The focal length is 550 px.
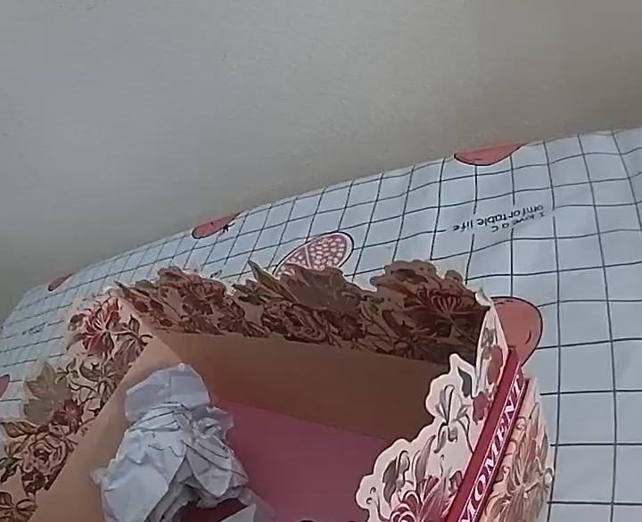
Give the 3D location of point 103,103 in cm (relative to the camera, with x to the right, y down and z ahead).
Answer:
(-23.3, -19.1, 57.3)

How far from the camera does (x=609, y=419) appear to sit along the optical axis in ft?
0.736

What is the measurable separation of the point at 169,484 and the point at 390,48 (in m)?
0.400

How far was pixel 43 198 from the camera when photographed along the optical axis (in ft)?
2.317

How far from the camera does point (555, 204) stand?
0.354 meters

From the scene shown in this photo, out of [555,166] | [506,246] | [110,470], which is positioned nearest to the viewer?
[110,470]

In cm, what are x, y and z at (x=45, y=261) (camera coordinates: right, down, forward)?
(-43.9, -1.7, 80.6)

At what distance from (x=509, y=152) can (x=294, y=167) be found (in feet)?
0.779

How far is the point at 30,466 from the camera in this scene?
0.808 feet

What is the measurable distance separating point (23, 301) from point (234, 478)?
667 mm

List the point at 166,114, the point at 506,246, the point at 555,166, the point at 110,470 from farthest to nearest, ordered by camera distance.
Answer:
the point at 166,114
the point at 555,166
the point at 506,246
the point at 110,470

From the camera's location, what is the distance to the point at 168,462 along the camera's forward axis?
0.234 meters

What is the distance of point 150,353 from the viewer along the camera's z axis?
31.5cm

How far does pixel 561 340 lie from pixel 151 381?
221 mm

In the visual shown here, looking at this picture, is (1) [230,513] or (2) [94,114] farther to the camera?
(2) [94,114]

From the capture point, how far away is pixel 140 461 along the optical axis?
0.777 ft

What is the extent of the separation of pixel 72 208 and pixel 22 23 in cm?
28.4

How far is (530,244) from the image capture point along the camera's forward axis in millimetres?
335

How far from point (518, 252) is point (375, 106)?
23.3cm

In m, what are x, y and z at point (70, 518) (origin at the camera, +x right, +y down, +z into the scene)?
(-0.141, 0.142, 0.259)

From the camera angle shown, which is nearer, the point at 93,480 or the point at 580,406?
the point at 580,406

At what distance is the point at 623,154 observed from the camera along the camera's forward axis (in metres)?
0.359
